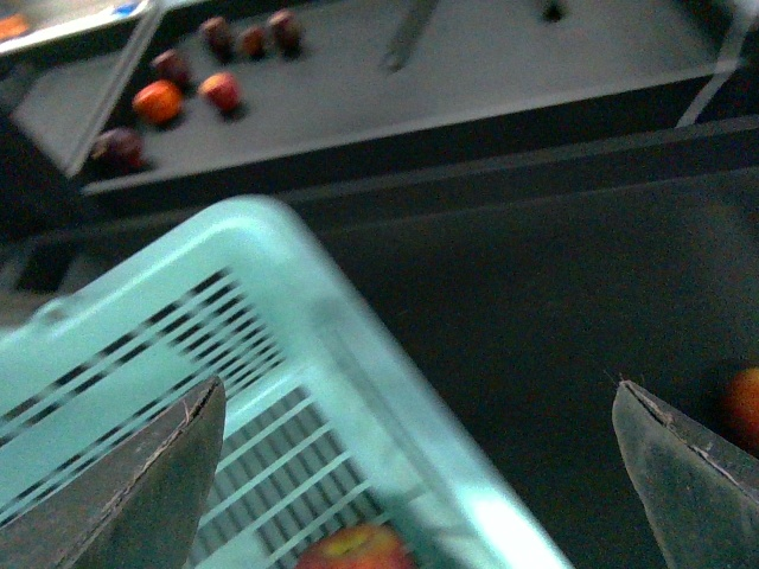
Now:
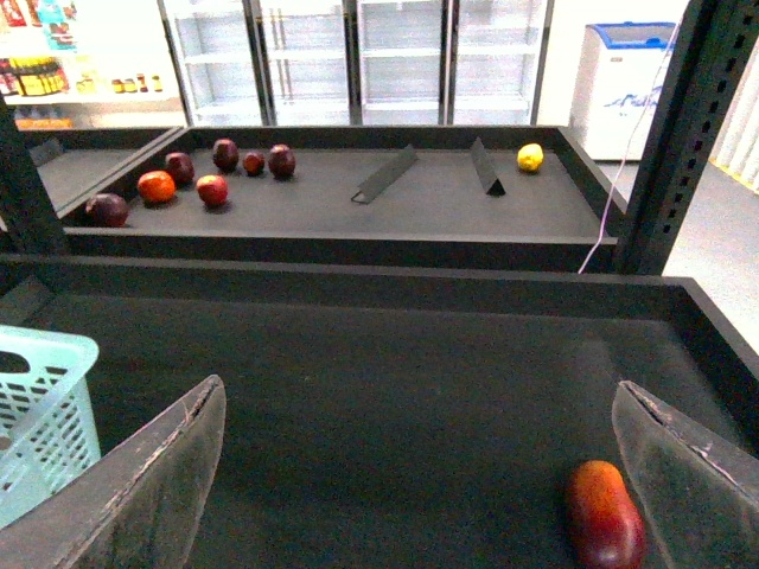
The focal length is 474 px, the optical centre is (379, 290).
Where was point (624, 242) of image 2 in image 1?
[754, 67]
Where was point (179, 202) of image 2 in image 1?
[188, 114]
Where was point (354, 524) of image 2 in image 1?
[501, 472]
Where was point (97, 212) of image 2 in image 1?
[111, 154]
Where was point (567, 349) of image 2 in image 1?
[687, 222]
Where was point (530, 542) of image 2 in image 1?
hidden
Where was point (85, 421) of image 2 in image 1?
hidden
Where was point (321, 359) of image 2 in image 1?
[411, 288]
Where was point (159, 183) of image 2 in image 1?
[159, 98]
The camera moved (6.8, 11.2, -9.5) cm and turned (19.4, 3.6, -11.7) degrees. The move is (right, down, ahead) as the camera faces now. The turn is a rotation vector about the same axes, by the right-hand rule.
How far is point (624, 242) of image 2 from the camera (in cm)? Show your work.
In image 1: (754, 67)
Lens distortion: small
With the camera's turn undone = (754, 67) rotated by (-19.4, -3.6, 11.7) degrees = (703, 313)
Disparity in x = 703 - 624 = 79 px
Pixels from centre = 703 - 379 = 324 px
Depth = (focal length · move right - pixels from centre · move ahead) / disparity = (474 · 6.8 - 324 · (-9.5)) / 79 = (3223.2 - (-3078)) / 79 = 6301.2 / 79 = 79.8 cm
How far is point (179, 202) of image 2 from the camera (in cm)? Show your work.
In image 1: (188, 114)
Lens distortion: small
With the camera's turn undone = (188, 114) rotated by (-19.4, -3.6, 11.7) degrees = (191, 243)
Disparity in y = 243 - 202 = 41 px
Pixels from centre = 243 - 290 = -47 px
Depth = (focal length · move down - pixels from centre · move ahead) / disparity = (474 · 11.2 - (-47) · (-9.5)) / 41 = (5308.8 - 446.5) / 41 = 4862.3 / 41 = 118.6 cm
